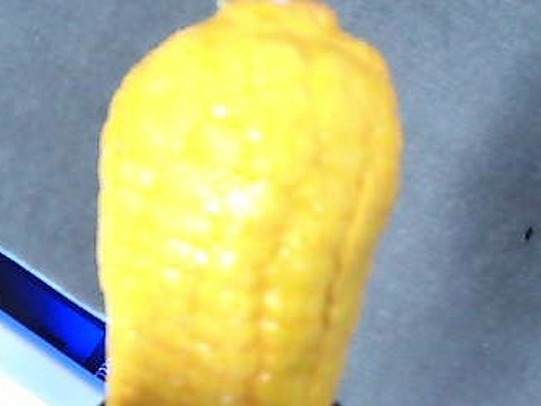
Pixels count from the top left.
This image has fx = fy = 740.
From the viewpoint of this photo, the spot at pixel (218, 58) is 0.09 meters away.
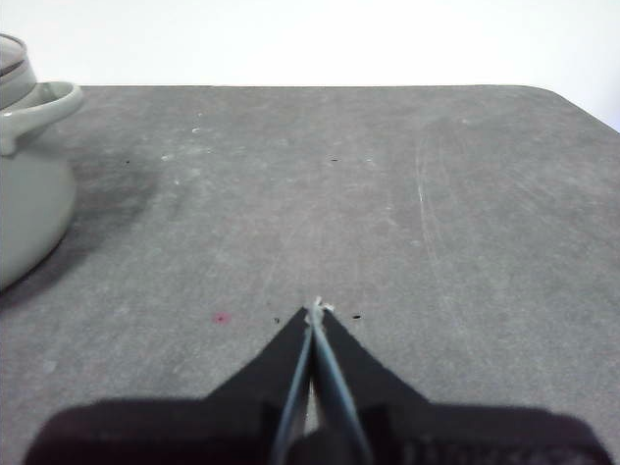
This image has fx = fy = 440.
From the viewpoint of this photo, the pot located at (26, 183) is 0.29 meters away.
